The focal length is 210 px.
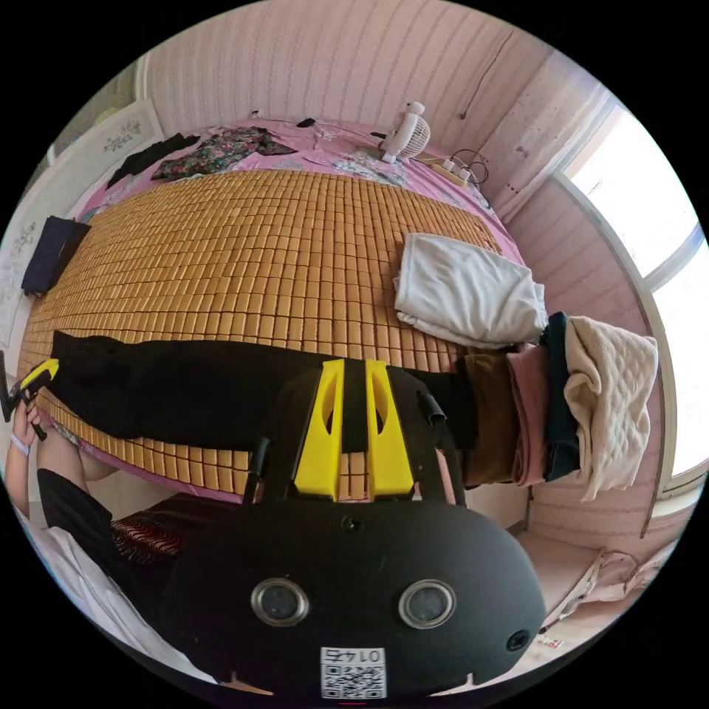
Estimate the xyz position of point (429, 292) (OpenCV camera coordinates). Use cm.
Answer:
(13.5, -12.5, 34.9)

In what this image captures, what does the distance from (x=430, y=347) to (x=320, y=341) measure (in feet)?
0.655

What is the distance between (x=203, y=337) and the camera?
11.21 inches

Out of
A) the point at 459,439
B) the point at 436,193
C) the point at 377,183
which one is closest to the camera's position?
the point at 459,439

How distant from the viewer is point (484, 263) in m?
0.376

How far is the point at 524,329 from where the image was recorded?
312mm

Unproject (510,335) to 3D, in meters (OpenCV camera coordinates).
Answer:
(0.298, -0.049, 0.329)

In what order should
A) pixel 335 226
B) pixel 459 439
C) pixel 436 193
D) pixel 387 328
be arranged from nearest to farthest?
1. pixel 459 439
2. pixel 387 328
3. pixel 335 226
4. pixel 436 193

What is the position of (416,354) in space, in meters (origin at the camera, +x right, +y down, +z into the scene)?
(0.108, -0.011, 0.356)

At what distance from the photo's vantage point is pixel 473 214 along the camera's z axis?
62.1 centimetres

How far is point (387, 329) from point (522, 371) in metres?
0.243

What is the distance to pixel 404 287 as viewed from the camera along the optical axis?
1.132ft

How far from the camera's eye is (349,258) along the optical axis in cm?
39.4

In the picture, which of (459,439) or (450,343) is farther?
(450,343)

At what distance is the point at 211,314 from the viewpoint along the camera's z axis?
297mm

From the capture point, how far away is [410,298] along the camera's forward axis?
0.337m

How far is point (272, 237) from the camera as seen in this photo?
14.67 inches

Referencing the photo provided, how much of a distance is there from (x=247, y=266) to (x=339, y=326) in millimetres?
219

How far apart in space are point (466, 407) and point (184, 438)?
0.449 m

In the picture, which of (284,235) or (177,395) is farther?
(284,235)

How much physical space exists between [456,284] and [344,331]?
9.14 inches

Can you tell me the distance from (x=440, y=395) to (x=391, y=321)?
6.07 inches

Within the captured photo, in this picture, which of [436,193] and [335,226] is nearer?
[335,226]
